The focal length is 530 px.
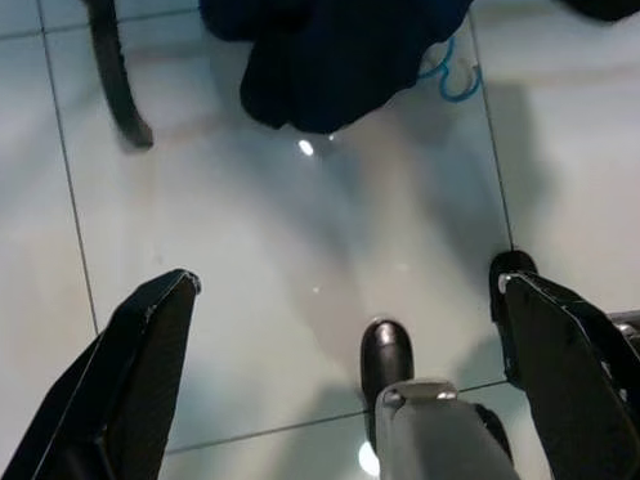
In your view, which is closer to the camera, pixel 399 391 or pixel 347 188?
pixel 399 391

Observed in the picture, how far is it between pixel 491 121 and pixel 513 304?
58.1 cm

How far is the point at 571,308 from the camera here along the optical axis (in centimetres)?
8.9

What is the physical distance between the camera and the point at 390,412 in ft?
1.224

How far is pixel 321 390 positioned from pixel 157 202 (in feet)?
0.987

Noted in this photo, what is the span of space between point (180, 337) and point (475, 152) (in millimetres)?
599

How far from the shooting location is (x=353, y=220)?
634 millimetres

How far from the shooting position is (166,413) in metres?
0.090

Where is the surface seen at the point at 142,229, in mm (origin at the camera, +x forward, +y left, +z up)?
(613, 210, 12)

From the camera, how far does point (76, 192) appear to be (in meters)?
0.602

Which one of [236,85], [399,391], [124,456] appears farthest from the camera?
[236,85]

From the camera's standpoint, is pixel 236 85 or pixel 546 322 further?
pixel 236 85

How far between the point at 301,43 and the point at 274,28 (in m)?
0.034

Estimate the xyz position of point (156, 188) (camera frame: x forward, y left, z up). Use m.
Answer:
(0.609, 0.192, 0.061)

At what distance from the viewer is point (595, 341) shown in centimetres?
8.2

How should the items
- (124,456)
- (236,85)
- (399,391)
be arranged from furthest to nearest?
(236,85)
(399,391)
(124,456)

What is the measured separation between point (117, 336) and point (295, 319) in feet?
1.838

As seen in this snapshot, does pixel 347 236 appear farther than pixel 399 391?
Yes

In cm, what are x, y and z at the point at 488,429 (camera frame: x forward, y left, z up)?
(34.5, -11.0, -12.4)

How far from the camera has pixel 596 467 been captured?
0.258ft

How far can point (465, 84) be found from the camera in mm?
635

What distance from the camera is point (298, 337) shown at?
640 mm

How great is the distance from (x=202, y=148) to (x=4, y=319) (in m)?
0.307
